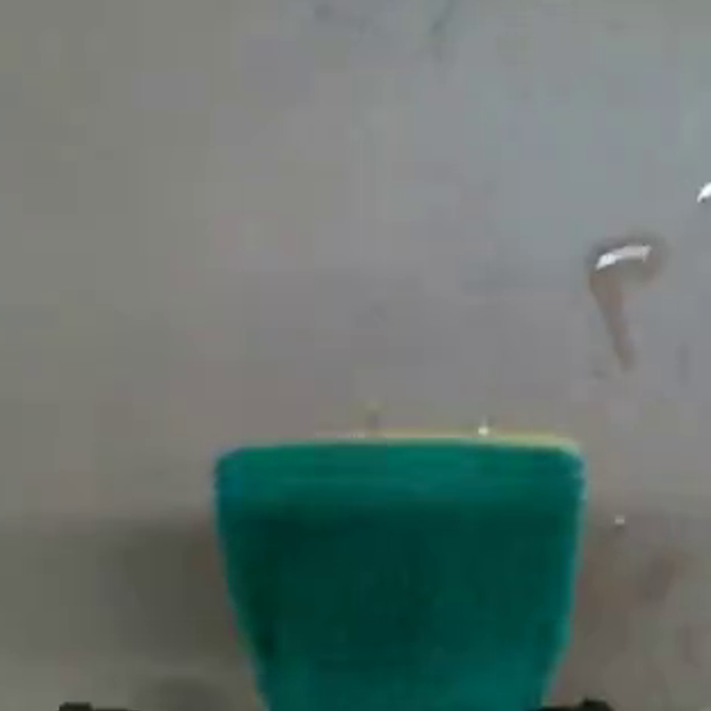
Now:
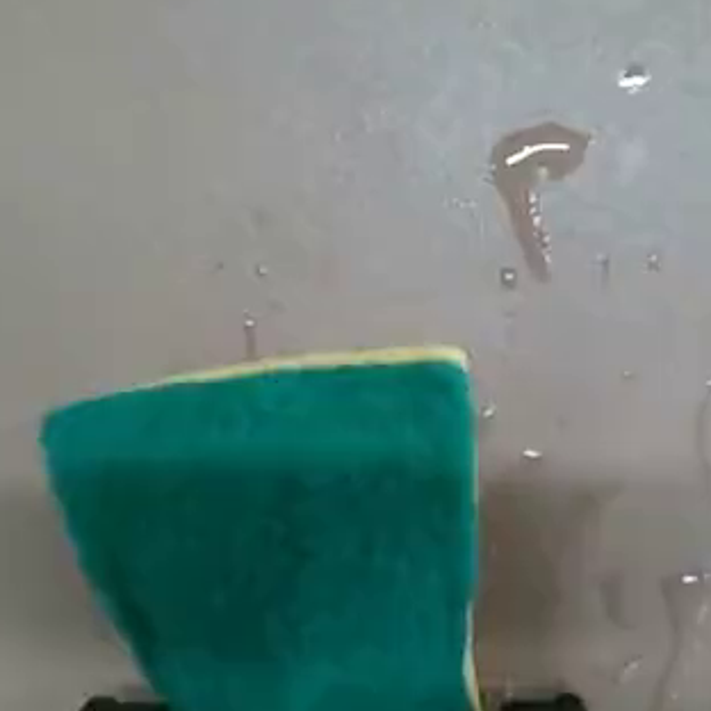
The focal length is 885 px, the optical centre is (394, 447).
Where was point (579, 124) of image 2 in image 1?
[660, 237]
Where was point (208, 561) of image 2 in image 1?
[352, 608]
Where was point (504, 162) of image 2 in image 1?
[594, 269]
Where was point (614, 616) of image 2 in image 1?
[689, 660]
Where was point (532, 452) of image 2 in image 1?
[620, 519]
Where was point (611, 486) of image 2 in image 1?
[688, 546]
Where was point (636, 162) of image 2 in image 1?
out of view
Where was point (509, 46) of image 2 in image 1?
[601, 170]
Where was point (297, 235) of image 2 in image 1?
[417, 327]
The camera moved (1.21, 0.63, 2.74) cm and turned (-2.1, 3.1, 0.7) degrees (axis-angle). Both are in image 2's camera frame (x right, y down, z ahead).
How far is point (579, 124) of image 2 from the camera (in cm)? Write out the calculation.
Match in image 1: (660, 237)
Lens distortion: small
With the camera's turn undone = (660, 237) rotated by (2.1, -3.1, -0.7) degrees = (608, 203)
Parallax in y = 203 − 124 = 79 px
Pixels from centre = 203 − 447 = -244 px
Depth = (focal length × move down − pixels from centre × move ahead) / parallax = (885 × 0.63 − (-244) × 2.74) / 79 = (557.55 − (-668.56)) / 79 = 1226.11 / 79 = 15.5 cm
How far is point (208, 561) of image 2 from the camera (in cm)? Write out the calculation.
Match in image 1: (352, 608)
Lens distortion: small
With the camera's turn undone = (352, 608) rotated by (2.1, -3.1, -0.7) degrees = (306, 576)
Parallax in x = 306 − 208 = 98 px
Pixels from centre = 306 − 394 = -88 px
Depth = (focal length × move right − pixels from centre × move ahead) / parallax = (885 × 1.21 − (-88) × 2.74) / 98 = (1070.85 − (-241.12)) / 98 = 1311.97 / 98 = 13.4 cm
